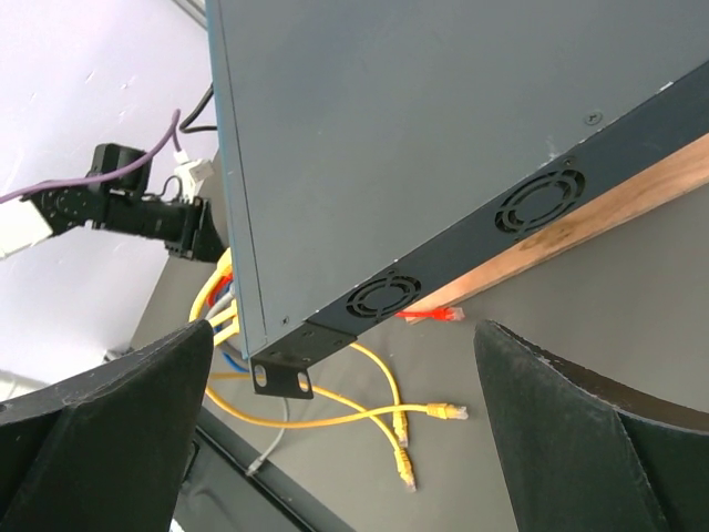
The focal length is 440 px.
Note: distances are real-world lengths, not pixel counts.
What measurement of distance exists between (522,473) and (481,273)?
1.269ft

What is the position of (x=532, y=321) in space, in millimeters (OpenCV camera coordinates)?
(182, 53, 442)

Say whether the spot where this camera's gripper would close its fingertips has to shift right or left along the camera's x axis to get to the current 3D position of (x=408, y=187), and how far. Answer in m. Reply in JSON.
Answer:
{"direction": "right", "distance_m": 0.027}

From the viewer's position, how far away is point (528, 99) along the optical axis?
0.166 metres

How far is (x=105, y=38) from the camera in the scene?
2.616 ft

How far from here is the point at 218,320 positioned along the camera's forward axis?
0.978ft

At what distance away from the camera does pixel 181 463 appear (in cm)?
12.1

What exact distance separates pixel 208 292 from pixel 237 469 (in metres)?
0.403

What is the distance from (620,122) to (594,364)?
1.038ft

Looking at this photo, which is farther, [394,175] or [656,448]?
[394,175]

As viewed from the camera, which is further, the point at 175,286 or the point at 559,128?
the point at 175,286

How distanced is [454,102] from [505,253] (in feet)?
1.022

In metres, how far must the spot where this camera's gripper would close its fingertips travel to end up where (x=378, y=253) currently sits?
0.051

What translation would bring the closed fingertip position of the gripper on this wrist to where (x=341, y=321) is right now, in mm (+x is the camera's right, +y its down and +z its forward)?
(-3, 6, 68)

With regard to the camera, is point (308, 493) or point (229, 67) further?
point (308, 493)

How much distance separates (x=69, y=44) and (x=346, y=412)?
791mm

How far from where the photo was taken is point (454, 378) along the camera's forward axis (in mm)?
470

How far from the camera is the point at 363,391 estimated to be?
0.531 m

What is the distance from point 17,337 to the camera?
2.644 ft

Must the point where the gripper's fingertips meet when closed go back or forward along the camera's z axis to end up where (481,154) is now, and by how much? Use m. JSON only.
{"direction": "forward", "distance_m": 0.023}

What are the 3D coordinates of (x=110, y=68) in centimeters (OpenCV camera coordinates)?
(-46.3, -38.1, 81.3)

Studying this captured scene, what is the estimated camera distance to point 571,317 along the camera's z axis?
1.384 ft

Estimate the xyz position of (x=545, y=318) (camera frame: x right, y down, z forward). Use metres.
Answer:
(0.192, 0.049, 0.435)

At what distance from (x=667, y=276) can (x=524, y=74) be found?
31.5 centimetres

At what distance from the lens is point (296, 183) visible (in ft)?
0.798

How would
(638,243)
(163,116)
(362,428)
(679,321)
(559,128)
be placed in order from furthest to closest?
(163,116), (362,428), (638,243), (679,321), (559,128)

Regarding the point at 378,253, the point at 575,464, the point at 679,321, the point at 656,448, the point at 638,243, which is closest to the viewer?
the point at 656,448
